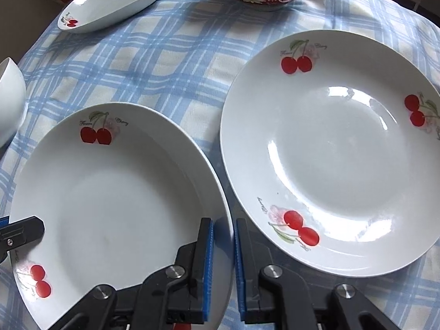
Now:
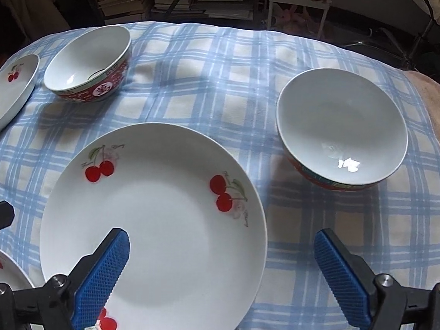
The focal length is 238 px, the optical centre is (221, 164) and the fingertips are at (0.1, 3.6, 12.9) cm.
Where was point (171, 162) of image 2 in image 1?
[370, 75]
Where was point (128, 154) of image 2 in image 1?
[327, 57]
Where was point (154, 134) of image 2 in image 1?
[356, 45]
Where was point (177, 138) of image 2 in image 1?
[376, 55]
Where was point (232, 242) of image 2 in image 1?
[425, 154]
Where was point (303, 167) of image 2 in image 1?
out of view
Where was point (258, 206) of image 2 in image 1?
out of view
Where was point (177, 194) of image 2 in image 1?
[377, 103]
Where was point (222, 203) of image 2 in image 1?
[415, 119]
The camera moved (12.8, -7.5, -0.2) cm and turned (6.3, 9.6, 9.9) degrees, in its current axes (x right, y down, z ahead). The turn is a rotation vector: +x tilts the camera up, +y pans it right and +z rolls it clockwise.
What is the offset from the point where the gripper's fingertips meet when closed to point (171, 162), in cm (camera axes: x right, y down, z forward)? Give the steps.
Same point in image 1: (370, 75)
Lens distortion: too large to triangulate
Depth ≈ 19.5 cm
Right of the camera = (x - centre x) · depth / focal length = (171 - 221) · 19.5 / 238 = -4.1 cm
Down from the camera = (y - centre y) · depth / focal length = (162 - 164) · 19.5 / 238 = -0.2 cm
From the fingertips = (right, down, depth) - fingertips = (-4.1, -0.2, 19.5) - (0.1, 3.6, 12.9) = (-4.2, -3.8, 6.6) cm
If I closed now, would that point be between the fingertips? no
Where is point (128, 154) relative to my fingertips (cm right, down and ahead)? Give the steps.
Same point in image 1: (327, 57)
Lens distortion: too large to triangulate
Depth ≈ 19.9 cm
Right of the camera ≈ -8.3 cm
Down from the camera ≈ -0.9 cm
From the fingertips = (right, down, depth) - fingertips = (-8.3, -0.9, 19.9) - (0.1, 3.6, 12.9) = (-8.4, -4.5, 7.0) cm
If I closed now, would that point be between the fingertips? no
